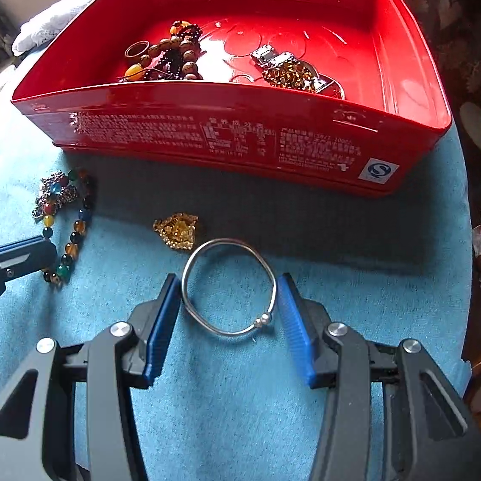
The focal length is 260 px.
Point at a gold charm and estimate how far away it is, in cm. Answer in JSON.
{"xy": [177, 229], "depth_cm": 13.7}
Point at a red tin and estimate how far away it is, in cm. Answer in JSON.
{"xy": [330, 9], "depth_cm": 19.0}
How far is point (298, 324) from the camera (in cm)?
8.0
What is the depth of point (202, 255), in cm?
13.4
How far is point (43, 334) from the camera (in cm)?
13.0
